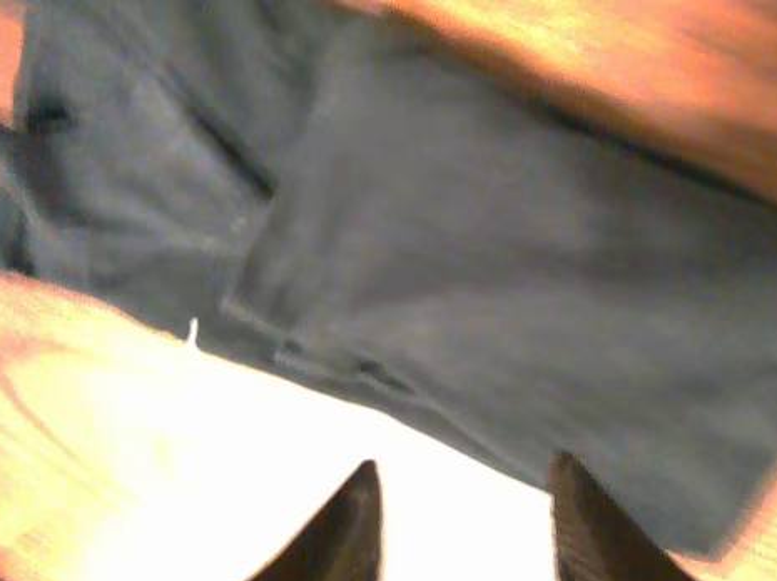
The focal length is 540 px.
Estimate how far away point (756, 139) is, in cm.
16.9
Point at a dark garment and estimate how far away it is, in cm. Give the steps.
Pixel: (276, 177)
Edge pixels: (366, 402), (496, 86)
Size in the image = √((496 - 366)² + (402 - 86)²) = 342 px
Actual size ≈ 13.6 cm
Depth = focal length · actual size / size in the image = 540 · 13.6 / 342 = 21.5 cm
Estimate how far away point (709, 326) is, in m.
0.186
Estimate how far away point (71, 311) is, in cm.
26.9
